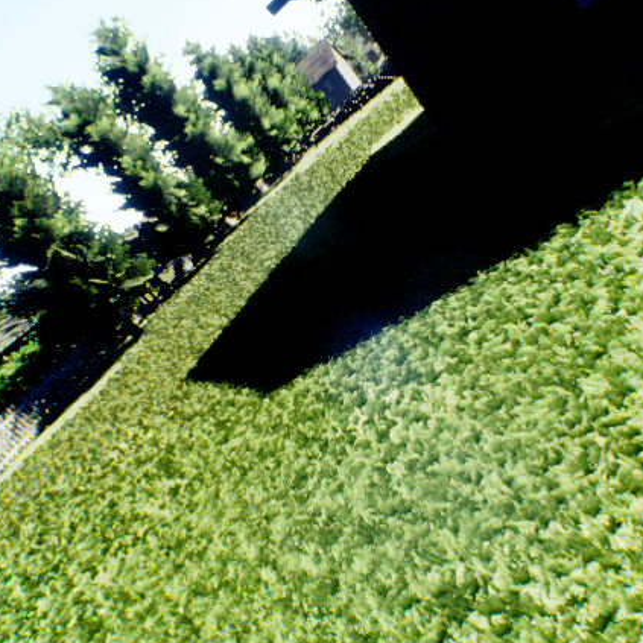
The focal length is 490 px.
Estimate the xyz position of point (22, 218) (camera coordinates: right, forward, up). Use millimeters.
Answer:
(-10293, 16703, 3614)

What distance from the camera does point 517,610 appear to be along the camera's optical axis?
6.93 ft

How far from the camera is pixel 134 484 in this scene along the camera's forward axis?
627cm

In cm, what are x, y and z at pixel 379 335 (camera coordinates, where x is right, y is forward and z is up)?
(56, 470, -11)

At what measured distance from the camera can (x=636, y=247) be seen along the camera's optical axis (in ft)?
10.4

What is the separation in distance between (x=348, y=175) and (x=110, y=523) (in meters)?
11.3

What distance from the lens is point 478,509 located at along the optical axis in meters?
2.62

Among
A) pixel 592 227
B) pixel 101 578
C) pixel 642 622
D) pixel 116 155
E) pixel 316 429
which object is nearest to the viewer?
pixel 642 622

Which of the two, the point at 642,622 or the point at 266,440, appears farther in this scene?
the point at 266,440

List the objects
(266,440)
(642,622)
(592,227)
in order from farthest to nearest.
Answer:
(266,440), (592,227), (642,622)

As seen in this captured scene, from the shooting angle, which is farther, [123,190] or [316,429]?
[123,190]

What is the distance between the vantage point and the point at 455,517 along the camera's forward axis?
2.62 meters

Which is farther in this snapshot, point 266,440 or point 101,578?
point 101,578

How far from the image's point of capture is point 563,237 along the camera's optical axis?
147 inches

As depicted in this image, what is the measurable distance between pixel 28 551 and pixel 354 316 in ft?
18.7

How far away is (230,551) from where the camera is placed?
12.4 feet

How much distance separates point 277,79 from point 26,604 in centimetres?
4888

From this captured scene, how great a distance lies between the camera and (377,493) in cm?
309

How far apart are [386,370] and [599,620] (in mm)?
2458

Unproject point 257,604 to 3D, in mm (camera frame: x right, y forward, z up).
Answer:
(-389, 3159, -1720)

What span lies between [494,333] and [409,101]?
17199 mm

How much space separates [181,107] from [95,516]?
2696 centimetres

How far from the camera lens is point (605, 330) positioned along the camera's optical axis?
9.31 ft
